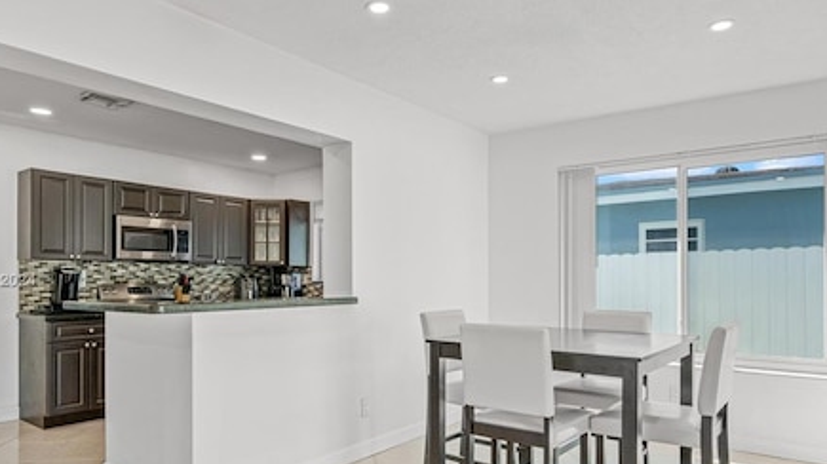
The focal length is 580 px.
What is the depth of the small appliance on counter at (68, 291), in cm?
528.1
